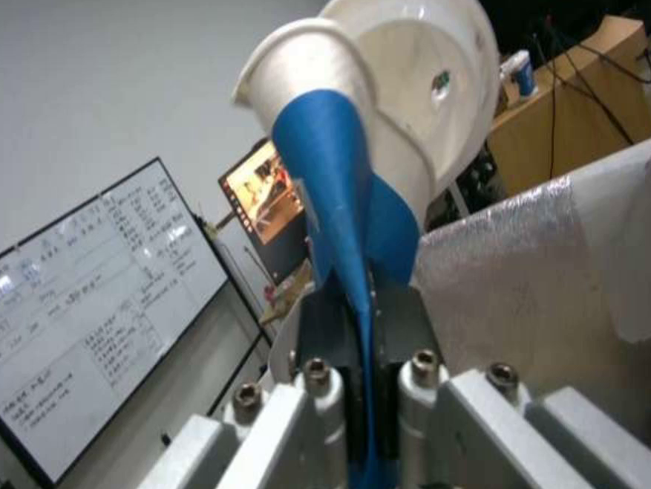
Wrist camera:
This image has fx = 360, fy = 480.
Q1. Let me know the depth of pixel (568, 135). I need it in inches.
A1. Somewhere near 55.0 inches.

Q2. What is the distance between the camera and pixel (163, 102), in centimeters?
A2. Estimated at 305.6 centimeters.

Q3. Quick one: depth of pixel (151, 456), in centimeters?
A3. I'd say 234.1 centimeters.

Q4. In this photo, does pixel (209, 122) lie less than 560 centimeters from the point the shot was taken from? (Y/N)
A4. Y.

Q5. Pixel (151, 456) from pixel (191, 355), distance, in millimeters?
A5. 600 millimeters

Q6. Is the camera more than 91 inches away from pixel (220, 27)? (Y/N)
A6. Y.

